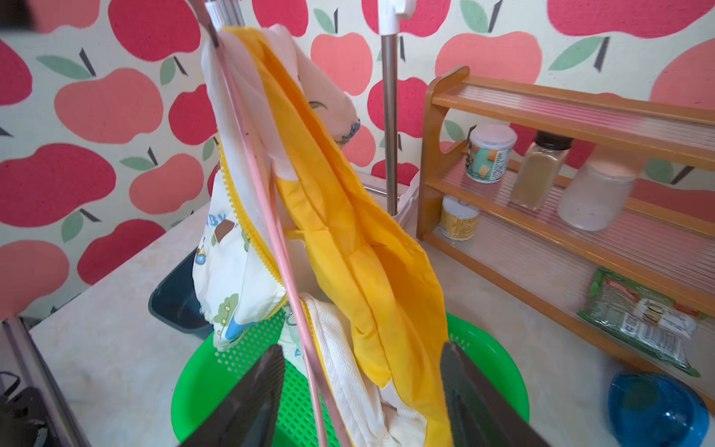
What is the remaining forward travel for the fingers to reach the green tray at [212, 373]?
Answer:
15 centimetres
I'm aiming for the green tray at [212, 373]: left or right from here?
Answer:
left
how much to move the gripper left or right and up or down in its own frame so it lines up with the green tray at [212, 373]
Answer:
20 centimetres to the left and 25 centimetres down
